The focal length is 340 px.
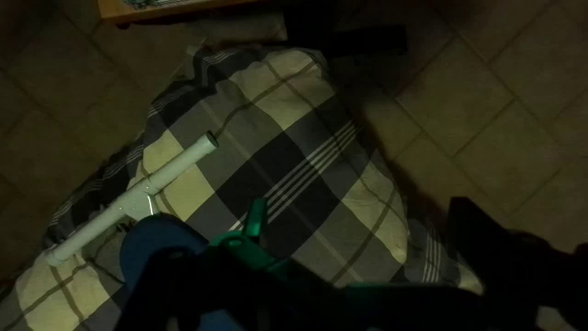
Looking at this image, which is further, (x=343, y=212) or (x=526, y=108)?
(x=526, y=108)

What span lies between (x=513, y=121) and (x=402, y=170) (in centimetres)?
40.2

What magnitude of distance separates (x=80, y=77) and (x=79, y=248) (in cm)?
83.3

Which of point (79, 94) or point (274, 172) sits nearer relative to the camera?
point (274, 172)

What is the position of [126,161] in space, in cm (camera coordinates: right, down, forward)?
(-31.3, -1.1, 62.2)

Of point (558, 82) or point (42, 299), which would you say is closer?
point (42, 299)

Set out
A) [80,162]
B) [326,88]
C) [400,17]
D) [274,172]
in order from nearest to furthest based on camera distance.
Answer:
[274,172], [326,88], [400,17], [80,162]

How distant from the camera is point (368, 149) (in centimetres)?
68.3

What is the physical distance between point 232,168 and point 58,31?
1028 mm

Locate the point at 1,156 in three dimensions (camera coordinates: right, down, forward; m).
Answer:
(-1.055, -0.037, 1.210)

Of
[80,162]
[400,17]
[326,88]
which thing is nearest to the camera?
[326,88]

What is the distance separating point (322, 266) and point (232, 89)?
33.7 centimetres

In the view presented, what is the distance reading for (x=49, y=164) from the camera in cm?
120.8

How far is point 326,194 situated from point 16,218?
4.213 feet

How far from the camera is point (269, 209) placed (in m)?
0.528

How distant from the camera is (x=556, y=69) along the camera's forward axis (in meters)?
1.110

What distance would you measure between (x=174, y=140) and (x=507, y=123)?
3.575ft

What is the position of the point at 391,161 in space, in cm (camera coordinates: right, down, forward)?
(33.6, -2.0, 118.3)

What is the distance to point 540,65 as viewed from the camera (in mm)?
1109

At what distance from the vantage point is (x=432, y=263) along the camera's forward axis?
0.620 m

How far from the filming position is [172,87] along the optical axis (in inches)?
25.00

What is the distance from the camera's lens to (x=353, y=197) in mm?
585

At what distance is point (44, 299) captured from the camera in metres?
0.568
